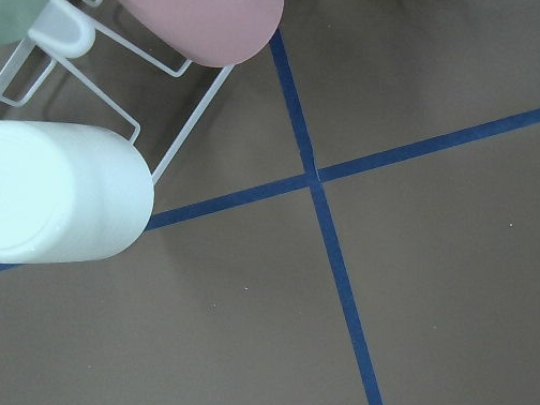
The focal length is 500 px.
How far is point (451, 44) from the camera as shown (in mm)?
339

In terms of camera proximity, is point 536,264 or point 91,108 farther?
point 91,108

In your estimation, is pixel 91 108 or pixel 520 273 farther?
pixel 91 108

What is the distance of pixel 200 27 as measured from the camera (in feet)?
0.82

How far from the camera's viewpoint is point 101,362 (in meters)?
0.36

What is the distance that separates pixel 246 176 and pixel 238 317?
0.10m

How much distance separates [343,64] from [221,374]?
0.23 metres

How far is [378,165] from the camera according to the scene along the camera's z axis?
1.123 feet

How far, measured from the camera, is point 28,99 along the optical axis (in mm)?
360

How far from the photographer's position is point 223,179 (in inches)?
13.80

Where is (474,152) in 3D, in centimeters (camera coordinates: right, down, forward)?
(14.0, -3.4, 33.8)

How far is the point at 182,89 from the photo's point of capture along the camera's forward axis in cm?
35.2

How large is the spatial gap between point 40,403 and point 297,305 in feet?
0.64

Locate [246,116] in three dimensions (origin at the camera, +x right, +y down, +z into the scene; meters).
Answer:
(-0.016, -0.060, 0.349)

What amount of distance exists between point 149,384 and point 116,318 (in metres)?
0.05

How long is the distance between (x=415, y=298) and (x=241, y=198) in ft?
0.46

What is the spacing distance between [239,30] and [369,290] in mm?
190

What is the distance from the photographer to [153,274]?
0.35 meters

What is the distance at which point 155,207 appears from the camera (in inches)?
13.94

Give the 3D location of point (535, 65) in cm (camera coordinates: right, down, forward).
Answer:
(18.2, -9.4, 33.5)
